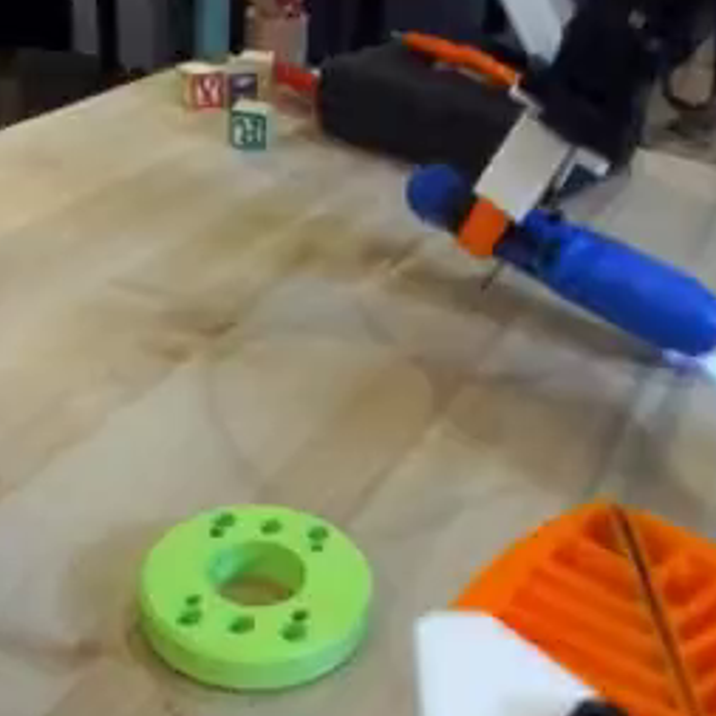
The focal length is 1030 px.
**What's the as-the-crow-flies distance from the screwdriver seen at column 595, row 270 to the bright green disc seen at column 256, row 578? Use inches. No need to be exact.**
12 inches

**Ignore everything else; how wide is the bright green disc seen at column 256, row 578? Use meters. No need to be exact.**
0.08 meters

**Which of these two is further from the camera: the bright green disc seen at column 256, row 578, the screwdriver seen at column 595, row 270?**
The screwdriver

